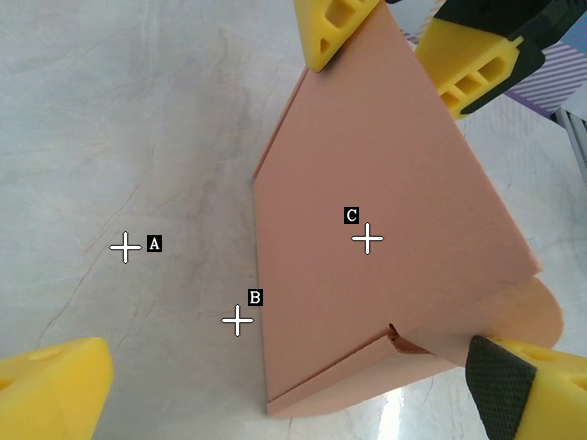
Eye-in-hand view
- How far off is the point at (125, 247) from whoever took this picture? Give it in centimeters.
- 19.6 centimeters.
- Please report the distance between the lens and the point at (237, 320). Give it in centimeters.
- 19.3 centimeters.
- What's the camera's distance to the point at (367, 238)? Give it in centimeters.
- 11.6 centimeters.
